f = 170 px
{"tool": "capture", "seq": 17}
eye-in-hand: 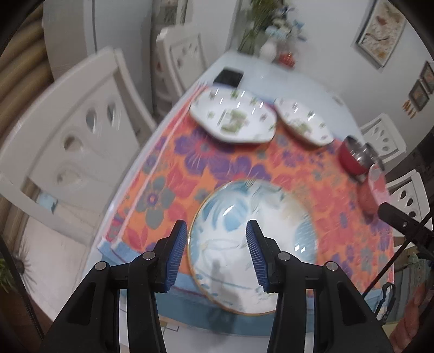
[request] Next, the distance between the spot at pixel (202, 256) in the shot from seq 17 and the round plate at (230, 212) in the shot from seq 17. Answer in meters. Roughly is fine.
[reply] About 0.08 metres
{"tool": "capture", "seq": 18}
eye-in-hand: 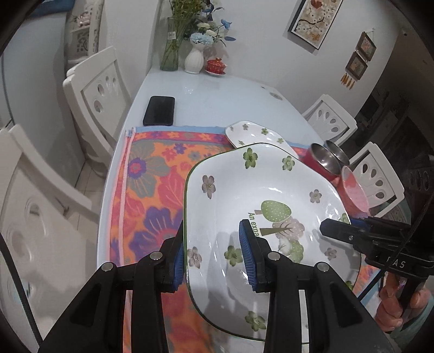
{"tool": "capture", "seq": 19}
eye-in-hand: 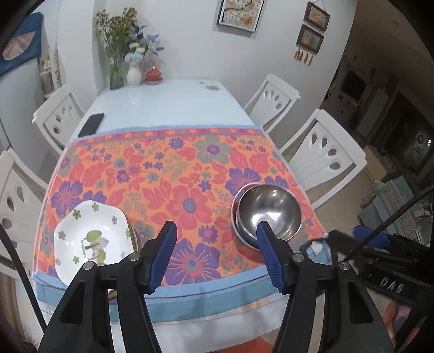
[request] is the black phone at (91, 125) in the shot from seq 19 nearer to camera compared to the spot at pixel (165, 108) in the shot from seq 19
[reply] Yes
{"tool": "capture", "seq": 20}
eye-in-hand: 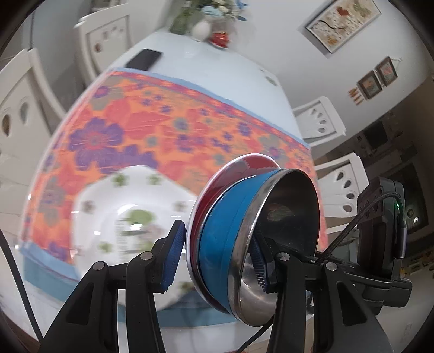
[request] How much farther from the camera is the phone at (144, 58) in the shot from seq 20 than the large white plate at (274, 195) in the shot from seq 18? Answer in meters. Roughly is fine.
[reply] 0.22 metres
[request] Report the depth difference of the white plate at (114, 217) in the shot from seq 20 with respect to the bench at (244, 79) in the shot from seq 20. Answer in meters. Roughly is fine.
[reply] About -0.43 metres
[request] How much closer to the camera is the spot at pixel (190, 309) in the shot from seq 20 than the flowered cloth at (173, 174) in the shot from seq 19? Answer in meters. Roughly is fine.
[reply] 0.21 metres
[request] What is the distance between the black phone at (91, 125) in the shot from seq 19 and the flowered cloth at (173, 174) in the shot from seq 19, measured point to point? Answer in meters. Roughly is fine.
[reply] About 0.45 metres
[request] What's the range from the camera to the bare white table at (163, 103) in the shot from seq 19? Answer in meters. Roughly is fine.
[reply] About 0.68 metres
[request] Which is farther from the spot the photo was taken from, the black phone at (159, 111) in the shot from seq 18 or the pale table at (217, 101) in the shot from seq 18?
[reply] The pale table
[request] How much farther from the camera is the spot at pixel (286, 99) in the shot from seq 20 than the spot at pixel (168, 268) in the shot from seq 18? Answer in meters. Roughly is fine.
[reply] 0.70 metres
